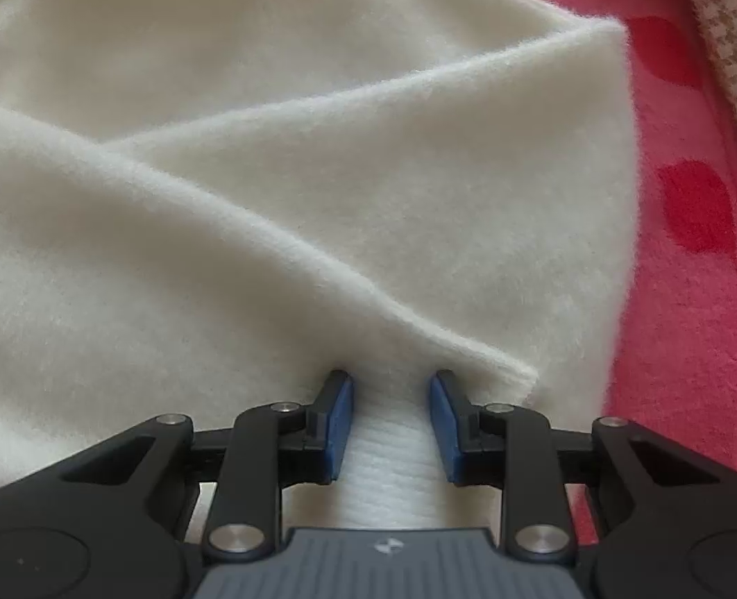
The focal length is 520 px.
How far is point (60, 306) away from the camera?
134 mm

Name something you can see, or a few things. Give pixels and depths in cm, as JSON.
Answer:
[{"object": "ribbed cuff", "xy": [386, 463], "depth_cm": 13.1}]

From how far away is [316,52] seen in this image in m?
0.160

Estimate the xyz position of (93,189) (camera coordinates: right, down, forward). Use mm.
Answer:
(-79, -31, 132)

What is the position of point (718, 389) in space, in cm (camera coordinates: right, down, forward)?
(14.0, 3.7, 17.2)

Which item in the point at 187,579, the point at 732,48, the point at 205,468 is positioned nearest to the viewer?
the point at 187,579

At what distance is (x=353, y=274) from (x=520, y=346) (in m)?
0.049

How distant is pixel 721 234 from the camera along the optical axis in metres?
0.183

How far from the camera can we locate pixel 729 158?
19.0cm

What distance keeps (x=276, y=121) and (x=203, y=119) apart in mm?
25

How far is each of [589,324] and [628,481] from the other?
0.079m

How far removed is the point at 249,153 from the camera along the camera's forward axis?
14.7 cm

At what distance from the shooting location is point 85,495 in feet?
0.204

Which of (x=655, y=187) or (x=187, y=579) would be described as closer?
(x=187, y=579)

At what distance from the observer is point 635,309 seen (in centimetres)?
17.6

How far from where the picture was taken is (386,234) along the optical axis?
0.477 feet

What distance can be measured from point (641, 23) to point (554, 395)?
19.5 cm
